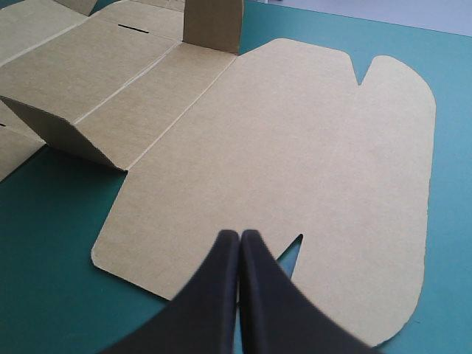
### Would the lid at (295, 147) remain out ahead of the end effector after it moves 40 centimetres forward? Return a boolean.
False

### how far left-right is the lid at (295, 147) relative to the hand
Tell me briefly.
6.4 centimetres to the right, more or less.

